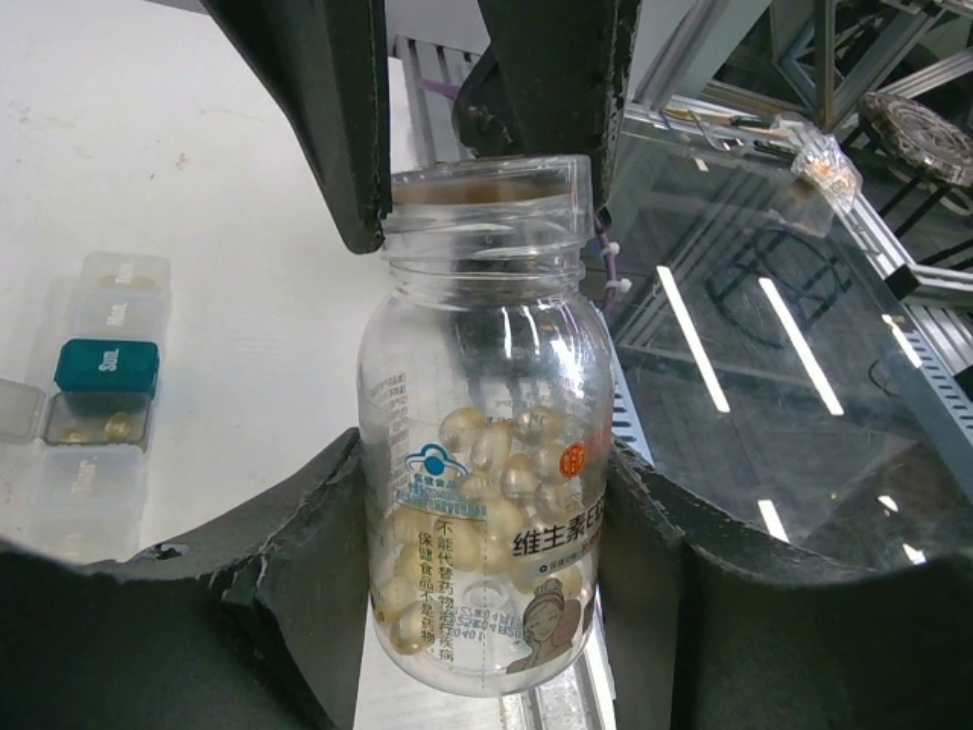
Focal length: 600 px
Input: Across, is the bottle bigger than 70 millimetres?
Options: No | Yes
Output: No
Input: Which is nearer to the camera, would you say: the lid @ (22,402) or the bottle?
Options: the bottle | the lid
Output: the bottle
